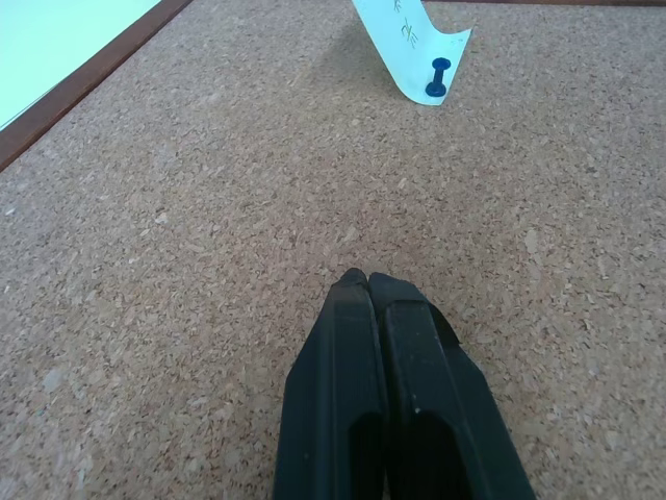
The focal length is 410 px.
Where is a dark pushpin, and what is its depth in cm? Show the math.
Pixel: (435, 89)
Endpoints: (435, 95), (441, 57)
Size in the image = sqrt((441 - 435)^2 + (95 - 57)^2) = 38 px
True size: about 1.3 cm
Depth = focal length * true size / size in the image = 410 * 1.3 / 38 = 14.0 cm
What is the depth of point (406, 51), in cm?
16.0
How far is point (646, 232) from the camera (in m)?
0.108
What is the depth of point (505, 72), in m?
0.159
